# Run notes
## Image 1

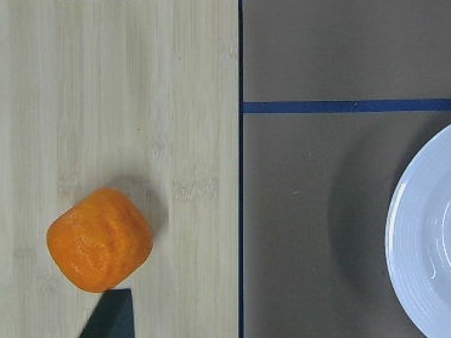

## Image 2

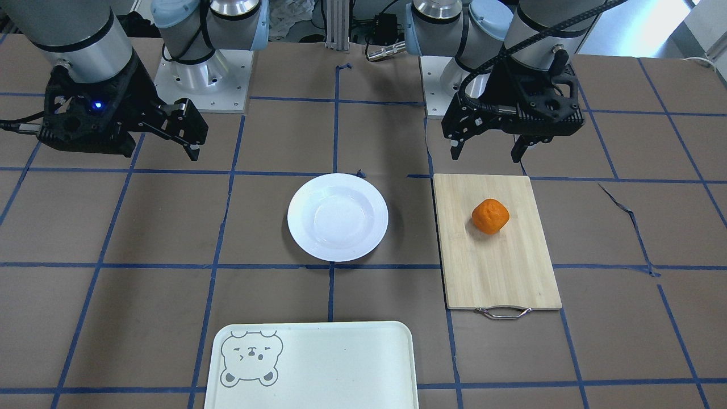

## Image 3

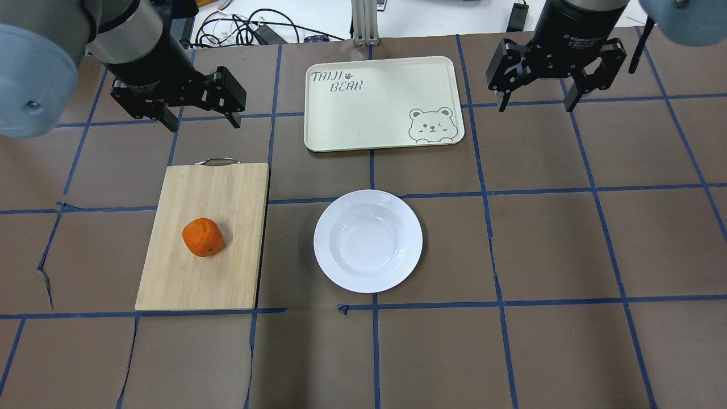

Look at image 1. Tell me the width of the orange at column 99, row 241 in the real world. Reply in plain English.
roughly 7.3 centimetres
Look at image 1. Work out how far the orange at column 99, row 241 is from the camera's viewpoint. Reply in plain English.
Somewhere near 42.4 centimetres.
